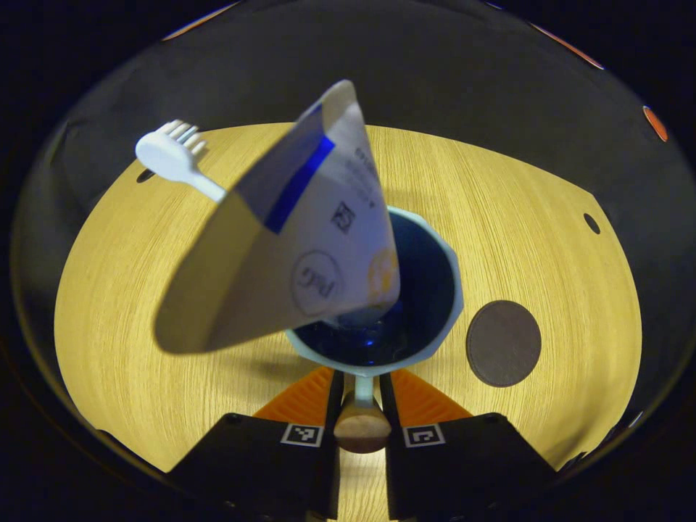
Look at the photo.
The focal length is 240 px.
Give an estimate of the distance between the coaster @ (503, 343) and point (443, 164). Reply in plain English. -> The actual distance between the coaster @ (503, 343) and point (443, 164) is close to 37.5cm.
Which object lies further away from the lens, point (167, 204) or the coaster @ (503, 343)? Reply in plain English. -> Depth comparison of point (167, 204) and the coaster @ (503, 343): the farther is point (167, 204).
Tell me how far into the scene point (476, 383) sits, measured from the camera. Reply in plain English. -> Looking through the camera, point (476, 383) is about 23.1cm away.
How far away from the viewer does point (507, 399) sit? Reply in plain English. -> Point (507, 399) appears at a camera distance of 21.1cm.
